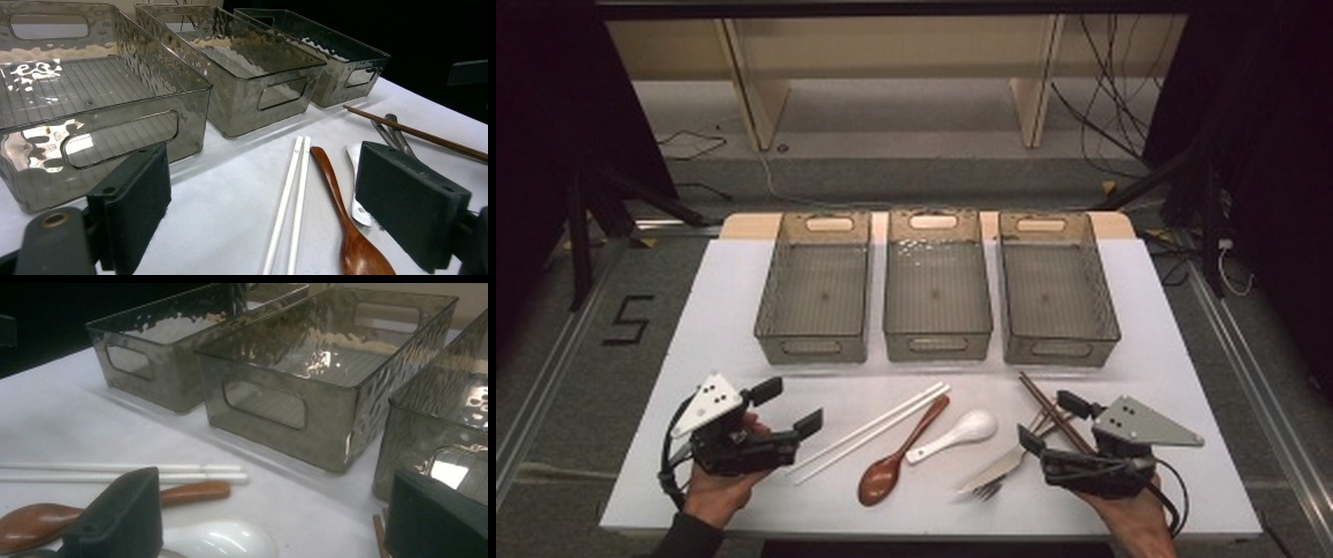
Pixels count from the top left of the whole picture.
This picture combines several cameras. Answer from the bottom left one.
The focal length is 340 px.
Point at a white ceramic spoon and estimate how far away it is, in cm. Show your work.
Position in the image: (225, 549)
Opposite edges: (169, 550), (276, 550)
Span in the image = 276 - 169 = 107 px
True span ≈ 7.0 cm
Distance from the camera = focal length × true span / span in the image = 340 × 7.0 / 107 = 22.2 cm
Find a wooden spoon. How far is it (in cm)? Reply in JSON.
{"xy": [36, 521], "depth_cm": 23.9}
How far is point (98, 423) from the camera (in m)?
0.37
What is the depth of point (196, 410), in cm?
36.9
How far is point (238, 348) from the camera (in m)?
0.34
